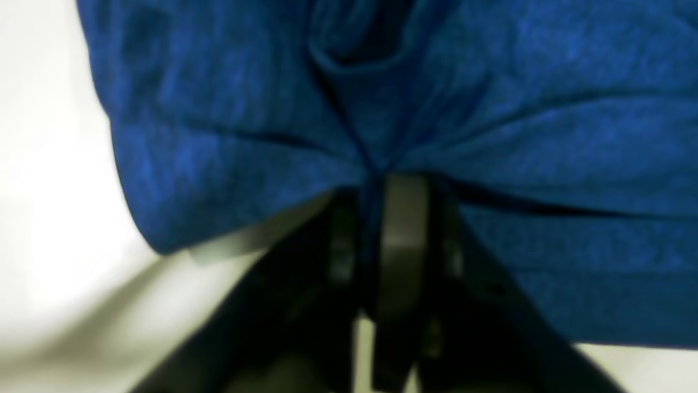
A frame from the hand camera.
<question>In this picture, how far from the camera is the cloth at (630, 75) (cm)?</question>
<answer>approximately 12.4cm</answer>
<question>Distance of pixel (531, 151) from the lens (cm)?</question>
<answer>approximately 12.3cm</answer>
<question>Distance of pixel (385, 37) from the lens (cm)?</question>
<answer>approximately 11.5cm</answer>
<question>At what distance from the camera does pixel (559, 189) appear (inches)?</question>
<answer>approximately 5.0in</answer>
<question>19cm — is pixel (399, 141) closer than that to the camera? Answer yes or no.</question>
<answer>yes</answer>
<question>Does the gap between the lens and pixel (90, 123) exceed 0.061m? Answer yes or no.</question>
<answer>yes</answer>
